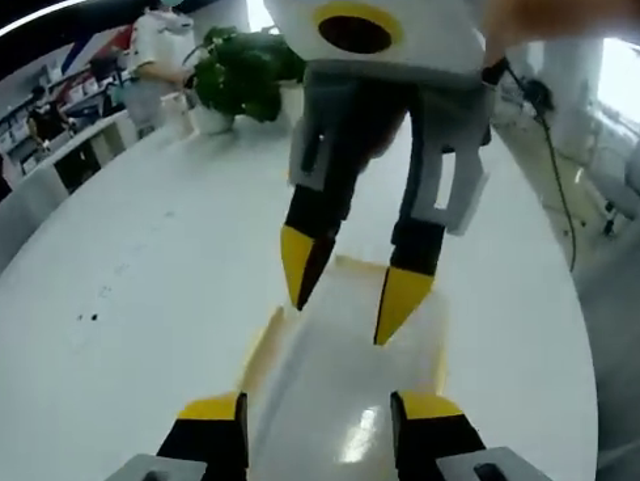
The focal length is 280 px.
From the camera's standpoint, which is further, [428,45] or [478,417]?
[478,417]

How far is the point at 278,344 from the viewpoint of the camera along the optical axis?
23.1cm

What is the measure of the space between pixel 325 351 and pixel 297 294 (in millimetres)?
93

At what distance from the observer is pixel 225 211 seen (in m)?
0.394

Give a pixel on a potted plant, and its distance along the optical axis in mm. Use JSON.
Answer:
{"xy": [240, 72], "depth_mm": 490}

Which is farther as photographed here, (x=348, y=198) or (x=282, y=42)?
(x=282, y=42)

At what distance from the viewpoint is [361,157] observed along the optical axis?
137 mm

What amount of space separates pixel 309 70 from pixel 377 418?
23.0 centimetres

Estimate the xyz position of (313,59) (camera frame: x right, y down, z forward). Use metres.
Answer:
(-0.003, -0.079, 0.102)

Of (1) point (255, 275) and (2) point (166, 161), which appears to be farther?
(2) point (166, 161)

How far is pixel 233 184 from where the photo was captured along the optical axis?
455 millimetres

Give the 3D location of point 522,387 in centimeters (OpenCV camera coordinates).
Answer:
(18.0, 12.3, 16.9)

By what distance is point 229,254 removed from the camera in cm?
32.2

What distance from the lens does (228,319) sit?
0.254 metres

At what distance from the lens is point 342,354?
0.219 m

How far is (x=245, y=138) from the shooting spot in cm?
63.2

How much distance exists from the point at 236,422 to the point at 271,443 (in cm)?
12.3

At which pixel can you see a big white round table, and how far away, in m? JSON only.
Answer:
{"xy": [127, 291], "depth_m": 0.290}

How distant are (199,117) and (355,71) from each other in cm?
69.9
